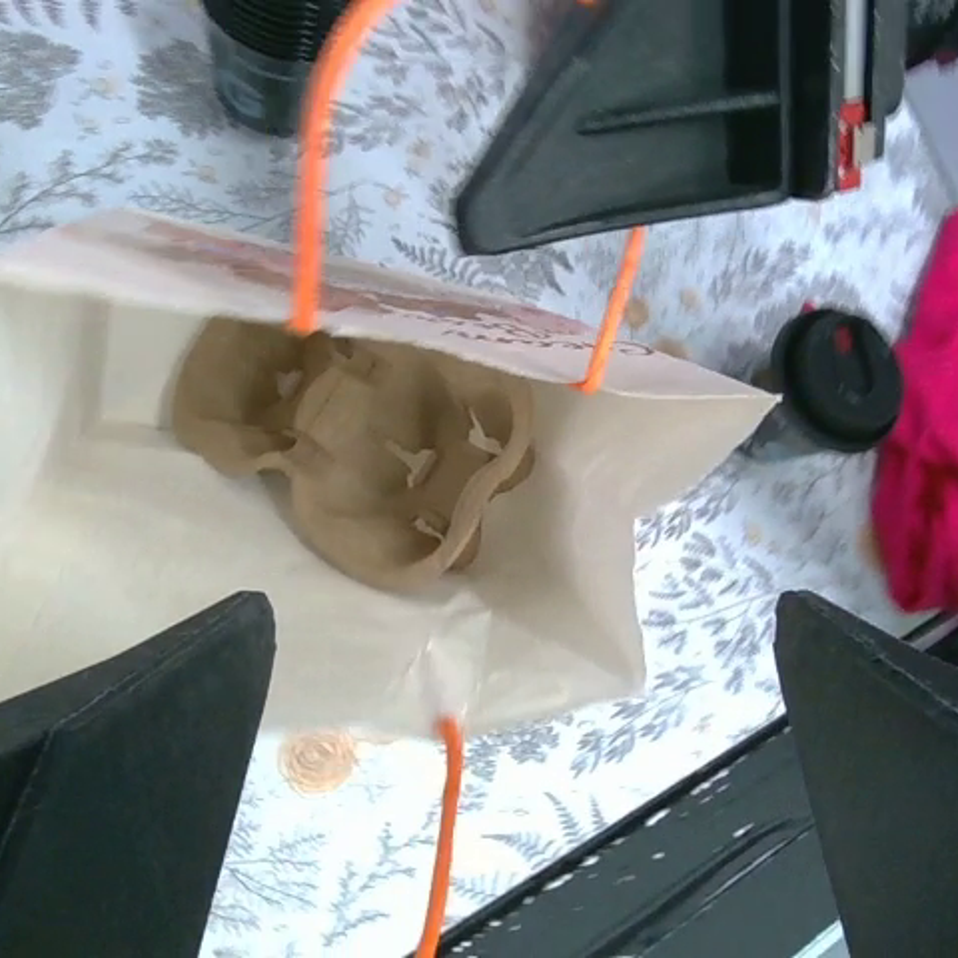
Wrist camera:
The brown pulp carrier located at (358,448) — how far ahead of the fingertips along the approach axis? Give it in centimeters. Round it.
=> 18
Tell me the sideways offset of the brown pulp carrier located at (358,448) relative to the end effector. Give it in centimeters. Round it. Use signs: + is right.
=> -8
